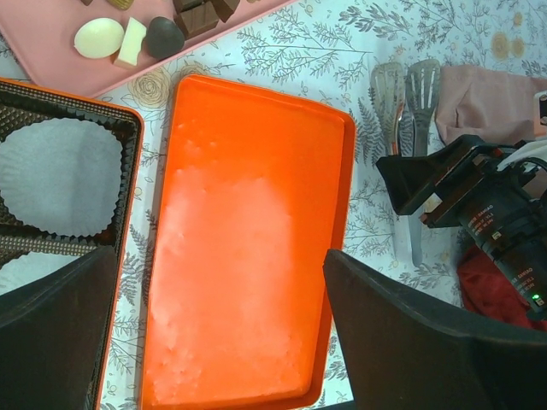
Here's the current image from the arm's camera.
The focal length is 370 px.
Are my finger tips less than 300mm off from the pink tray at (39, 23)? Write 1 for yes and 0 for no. 1
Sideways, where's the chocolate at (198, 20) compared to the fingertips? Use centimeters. Roughly 2.2cm to the left.
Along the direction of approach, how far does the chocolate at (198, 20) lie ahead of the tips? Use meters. Close to 0.247m.
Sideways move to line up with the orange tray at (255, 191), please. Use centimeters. 3.1cm to the right, more or less.
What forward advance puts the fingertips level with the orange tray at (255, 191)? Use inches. Estimated 6.7in.
